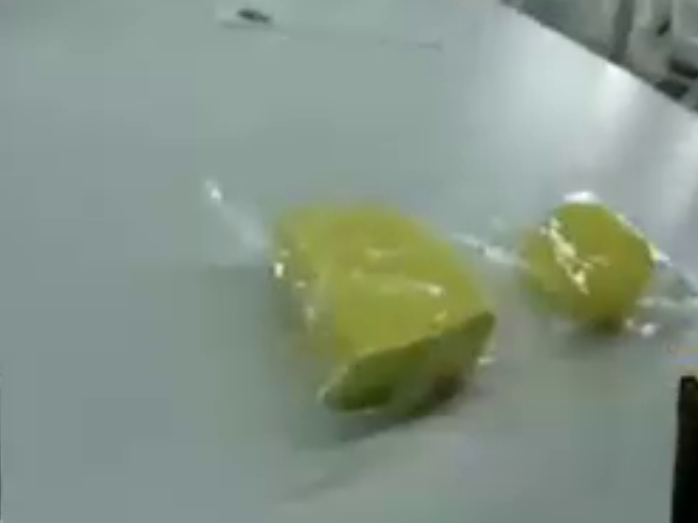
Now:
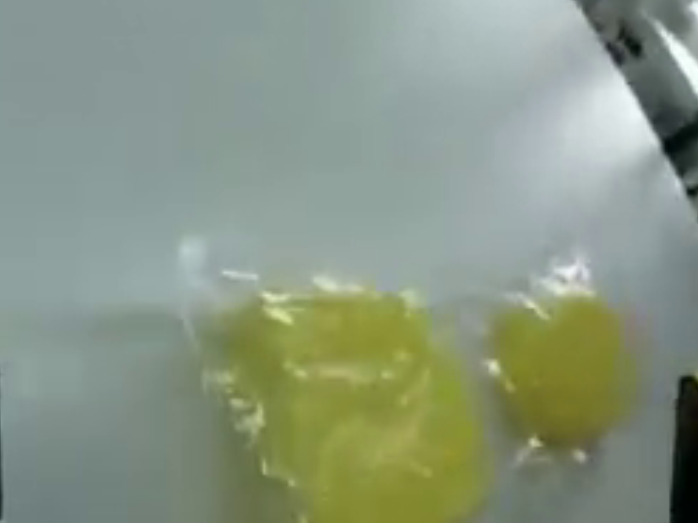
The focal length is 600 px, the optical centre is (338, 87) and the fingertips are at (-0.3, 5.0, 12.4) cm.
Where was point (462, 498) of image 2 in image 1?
[468, 307]
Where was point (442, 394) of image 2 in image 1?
[437, 251]
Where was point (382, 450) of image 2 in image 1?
[391, 284]
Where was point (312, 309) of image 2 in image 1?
[322, 219]
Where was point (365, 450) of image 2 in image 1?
[376, 285]
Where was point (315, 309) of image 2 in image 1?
[324, 218]
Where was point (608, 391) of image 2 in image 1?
[633, 275]
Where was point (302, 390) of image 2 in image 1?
[320, 255]
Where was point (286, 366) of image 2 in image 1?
[304, 247]
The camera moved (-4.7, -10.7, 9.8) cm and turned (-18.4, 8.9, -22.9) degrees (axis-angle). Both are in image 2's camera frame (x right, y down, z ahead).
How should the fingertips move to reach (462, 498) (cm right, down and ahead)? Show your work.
In image 1: (468, 307)
Lens distortion: too large to triangulate
Estimated depth ≈ 15.7 cm
Right of the camera ≈ 4.0 cm
Down from the camera ≈ 13.2 cm
From the fingertips = (right, down, depth) - fingertips = (4.0, 13.2, 15.7) - (-0.3, 5.0, 12.4) = (4.3, 8.2, 3.3) cm
Between the fingers? no
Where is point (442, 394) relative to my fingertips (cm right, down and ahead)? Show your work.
In image 1: (437, 251)
Lens distortion: noticeable, but triangulation still works here
Without the rotation = (437, 251) rotated by (18.4, -8.9, 22.9) degrees = (312, 65)
Disparity in y = 65 - 394 = -329 px
Pixels from centre = 65 - 87 = -22 px
Depth = (focal length × move down - pixels from centre × move ahead) / disparity = (600 × (-10.7) - (-22) × 9.8) / (-329) = (-6420 - (-215.6)) / (-329) = -6204.4 / (-329) = 18.9 cm
Right of the camera ≈ 3.6 cm
Down from the camera ≈ 10.8 cm
From the fingertips = (right, down, depth) - fingertips = (3.6, 10.8, 18.9) - (-0.3, 5.0, 12.4) = (3.9, 5.8, 6.5) cm
Between the fingers? no
